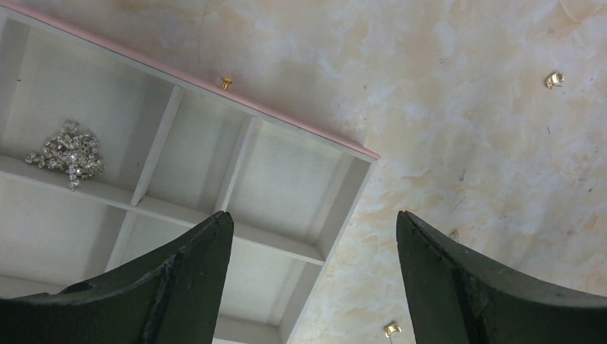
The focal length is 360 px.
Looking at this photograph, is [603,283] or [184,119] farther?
[603,283]

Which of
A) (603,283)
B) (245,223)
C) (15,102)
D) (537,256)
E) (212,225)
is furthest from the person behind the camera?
(603,283)

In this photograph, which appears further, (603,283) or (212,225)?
(603,283)

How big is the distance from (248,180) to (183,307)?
0.16 meters

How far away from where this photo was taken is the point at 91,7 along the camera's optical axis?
0.666 feet

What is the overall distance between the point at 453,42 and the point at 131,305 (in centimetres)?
27.0

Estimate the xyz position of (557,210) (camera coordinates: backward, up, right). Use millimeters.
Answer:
(-335, -38, 246)

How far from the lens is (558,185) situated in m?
0.33

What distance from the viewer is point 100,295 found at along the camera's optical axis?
0.211 feet

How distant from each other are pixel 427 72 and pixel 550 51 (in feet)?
0.37

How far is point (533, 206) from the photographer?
32.6 centimetres

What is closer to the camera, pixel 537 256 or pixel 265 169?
pixel 265 169

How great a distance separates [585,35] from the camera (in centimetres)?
28.6

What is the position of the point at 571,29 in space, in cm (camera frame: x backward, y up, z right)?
(-28.1, 11.6, 21.8)

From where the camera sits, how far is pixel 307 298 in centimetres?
26.2

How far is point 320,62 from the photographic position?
24.2 centimetres

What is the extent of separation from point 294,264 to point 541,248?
25.3 cm

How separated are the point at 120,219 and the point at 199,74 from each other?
0.356 feet

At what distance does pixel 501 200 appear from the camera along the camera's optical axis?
0.31 m

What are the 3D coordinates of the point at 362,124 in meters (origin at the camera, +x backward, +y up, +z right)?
(-0.262, 0.035, 0.044)

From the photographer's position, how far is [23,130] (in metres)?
0.21

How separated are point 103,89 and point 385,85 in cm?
18.4

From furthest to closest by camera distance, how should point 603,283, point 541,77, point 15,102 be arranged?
point 603,283
point 541,77
point 15,102
